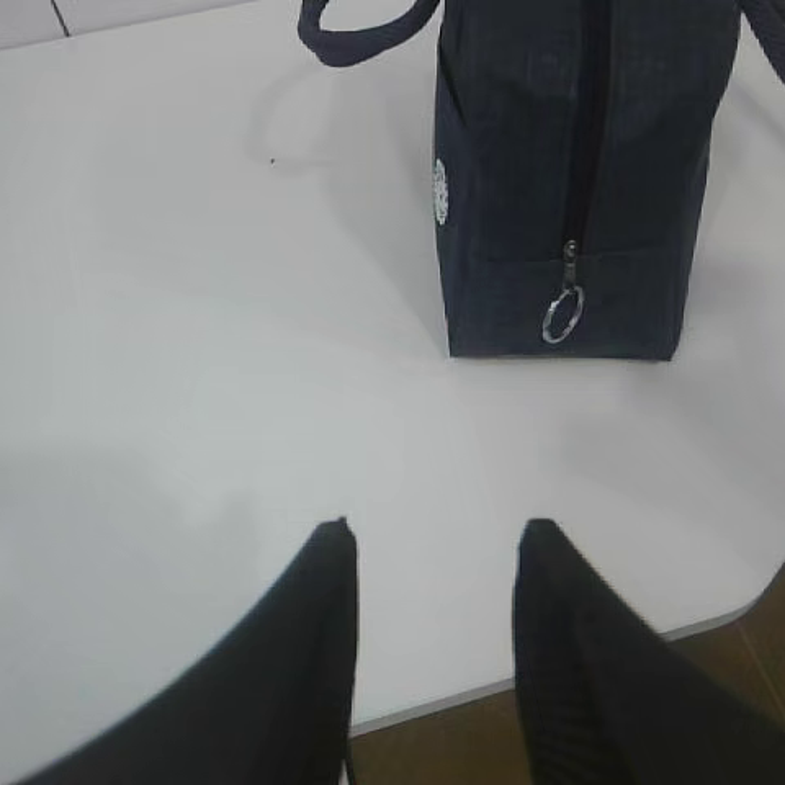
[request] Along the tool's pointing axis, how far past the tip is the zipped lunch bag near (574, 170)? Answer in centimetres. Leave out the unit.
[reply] 27.5
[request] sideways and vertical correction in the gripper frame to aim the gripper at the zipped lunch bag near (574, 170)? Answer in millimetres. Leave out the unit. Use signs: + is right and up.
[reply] +66, +27
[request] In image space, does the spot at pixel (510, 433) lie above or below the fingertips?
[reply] above
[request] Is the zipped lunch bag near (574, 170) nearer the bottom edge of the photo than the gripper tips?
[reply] no
